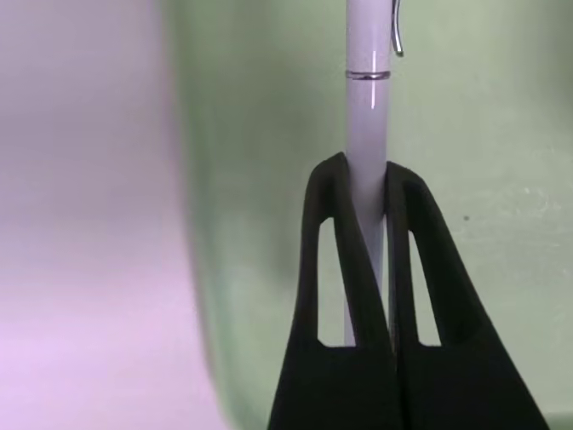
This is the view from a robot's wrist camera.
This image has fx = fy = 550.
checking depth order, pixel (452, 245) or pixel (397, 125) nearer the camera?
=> Pixel (452, 245).
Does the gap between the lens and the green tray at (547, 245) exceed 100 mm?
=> Yes.
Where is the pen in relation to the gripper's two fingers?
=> Between the fingertips
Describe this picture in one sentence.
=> A black two-fingered gripper is at a white pen with a metal clip, above a pale green tray on a pinkish-white surface.
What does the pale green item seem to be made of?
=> Plastic
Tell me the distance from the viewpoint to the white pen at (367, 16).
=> 125 mm.
